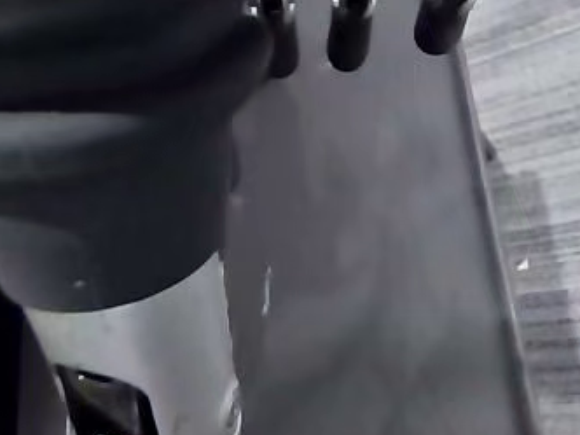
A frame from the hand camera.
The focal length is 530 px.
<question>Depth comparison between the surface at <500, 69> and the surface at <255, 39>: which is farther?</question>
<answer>The surface at <500, 69> is further.</answer>
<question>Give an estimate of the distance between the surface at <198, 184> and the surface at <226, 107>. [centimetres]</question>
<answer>My estimate is 1.0 centimeters.</answer>
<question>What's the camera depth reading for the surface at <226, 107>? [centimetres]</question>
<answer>Somewhere near 6.1 centimeters.</answer>
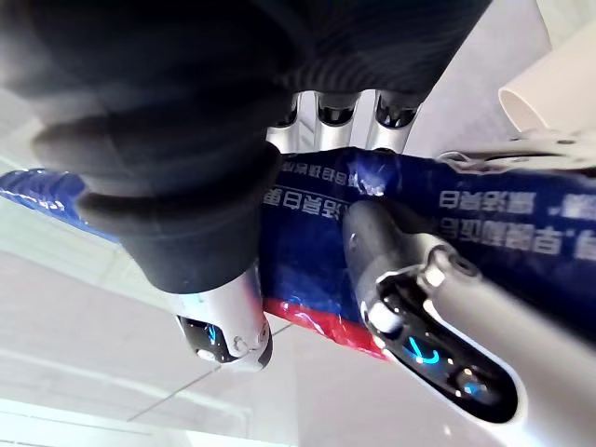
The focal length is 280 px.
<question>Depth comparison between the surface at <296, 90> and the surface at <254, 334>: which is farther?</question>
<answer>The surface at <254, 334> is further.</answer>
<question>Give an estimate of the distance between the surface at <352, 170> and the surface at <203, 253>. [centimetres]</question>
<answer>My estimate is 5.9 centimeters.</answer>
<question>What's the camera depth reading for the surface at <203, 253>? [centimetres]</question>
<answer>Somewhere near 7.3 centimeters.</answer>
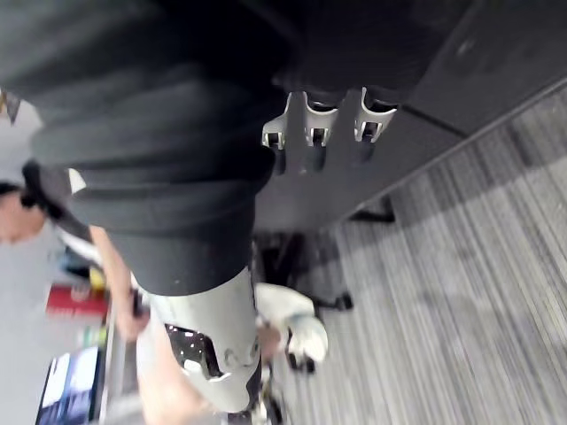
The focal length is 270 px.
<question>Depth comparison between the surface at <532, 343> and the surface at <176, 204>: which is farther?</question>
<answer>The surface at <532, 343> is further.</answer>
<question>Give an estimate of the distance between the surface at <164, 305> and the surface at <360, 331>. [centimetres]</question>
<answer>My estimate is 88.1 centimeters.</answer>
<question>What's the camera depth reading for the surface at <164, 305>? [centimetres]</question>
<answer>Somewhere near 10.8 centimeters.</answer>
